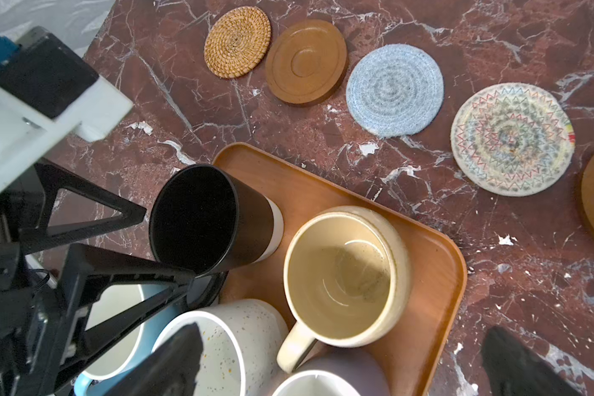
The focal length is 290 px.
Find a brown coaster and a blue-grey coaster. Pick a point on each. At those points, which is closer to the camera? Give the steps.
Brown coaster: at (236, 43), depth ≈ 40.1 cm
Blue-grey coaster: at (394, 94), depth ≈ 31.7 cm
Depths: 31.7 < 40.1
Closer to the camera: blue-grey coaster
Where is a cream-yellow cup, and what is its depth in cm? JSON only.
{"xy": [346, 266], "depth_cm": 28.8}
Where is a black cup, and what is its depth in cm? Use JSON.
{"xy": [211, 223], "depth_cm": 30.0}
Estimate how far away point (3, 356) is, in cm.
13.3
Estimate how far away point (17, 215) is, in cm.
15.5
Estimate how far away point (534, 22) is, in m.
0.298
